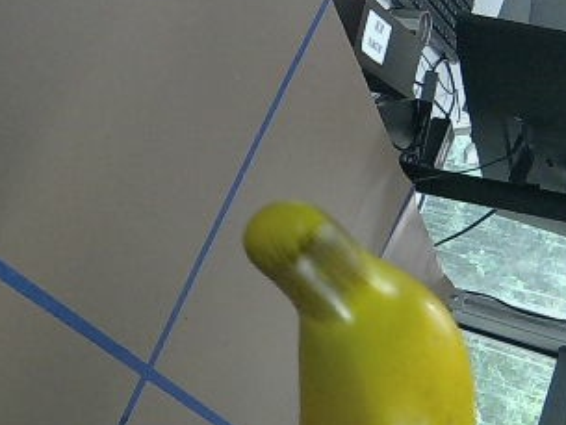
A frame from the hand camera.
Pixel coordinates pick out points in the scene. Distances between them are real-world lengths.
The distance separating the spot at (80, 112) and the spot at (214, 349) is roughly 12.5 inches.
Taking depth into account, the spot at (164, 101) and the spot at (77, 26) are 4.6 inches apart.
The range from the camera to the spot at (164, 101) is 25.0 inches.
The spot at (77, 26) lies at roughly 21.0 inches from the camera.
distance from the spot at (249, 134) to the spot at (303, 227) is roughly 23.2 inches
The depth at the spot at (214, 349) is 31.4 inches.
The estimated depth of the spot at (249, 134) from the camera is 30.0 inches.
